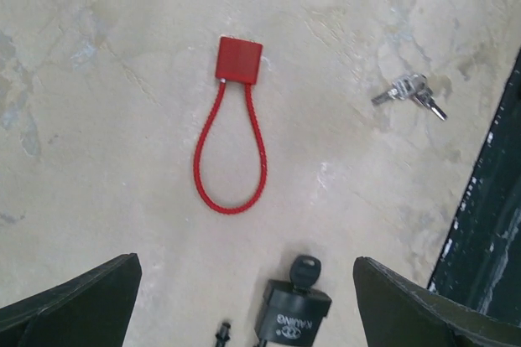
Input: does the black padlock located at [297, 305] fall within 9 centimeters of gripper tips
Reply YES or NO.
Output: NO
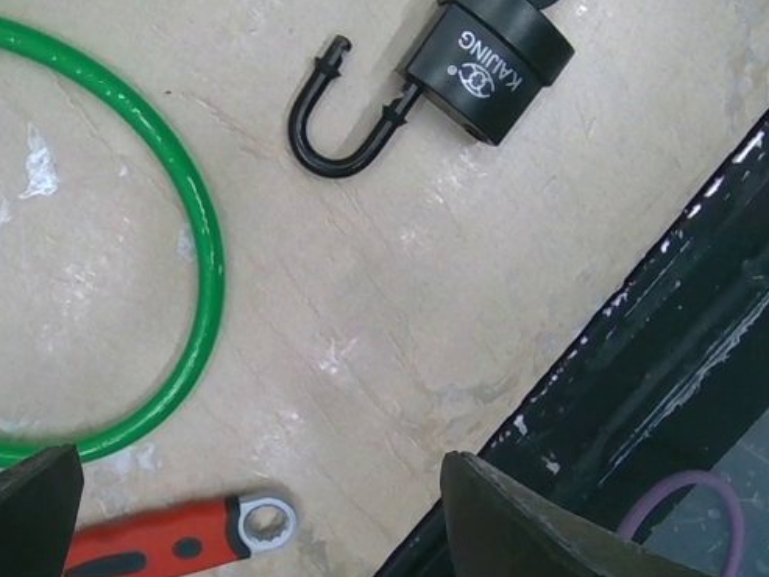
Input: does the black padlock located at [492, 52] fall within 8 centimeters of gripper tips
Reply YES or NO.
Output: NO
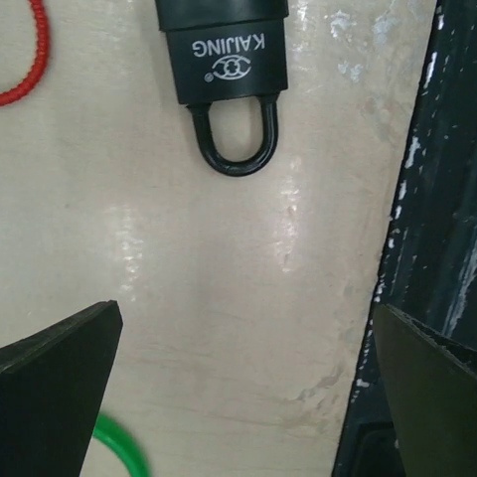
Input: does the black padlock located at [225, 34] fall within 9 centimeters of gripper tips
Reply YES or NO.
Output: NO
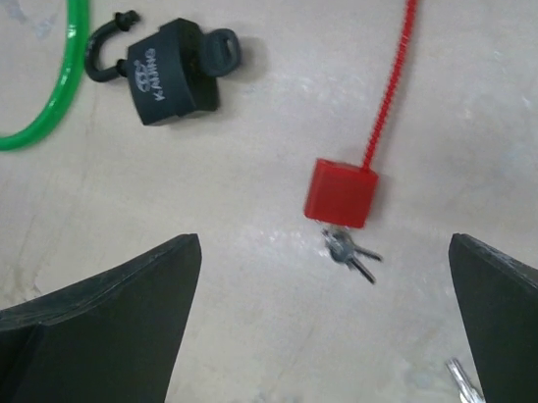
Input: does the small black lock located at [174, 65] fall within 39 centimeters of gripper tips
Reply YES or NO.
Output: YES
